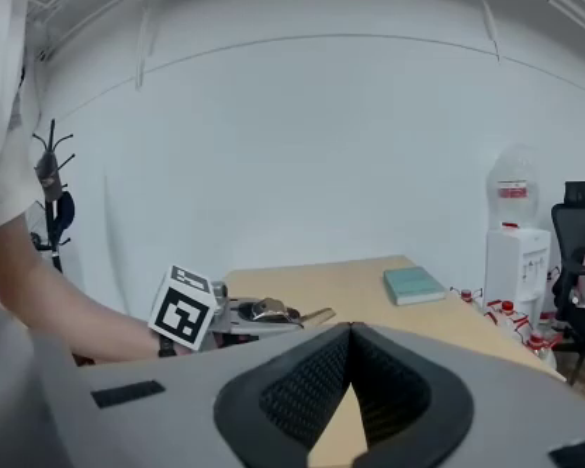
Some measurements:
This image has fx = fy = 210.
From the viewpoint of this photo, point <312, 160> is 44.7 inches away.
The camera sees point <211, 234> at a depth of 51.4 inches.
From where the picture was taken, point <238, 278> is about 44.7 inches away.
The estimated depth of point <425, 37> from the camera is 34.6 inches.
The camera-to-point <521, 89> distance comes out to 30.3 inches.
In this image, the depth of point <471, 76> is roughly 33.8 inches.
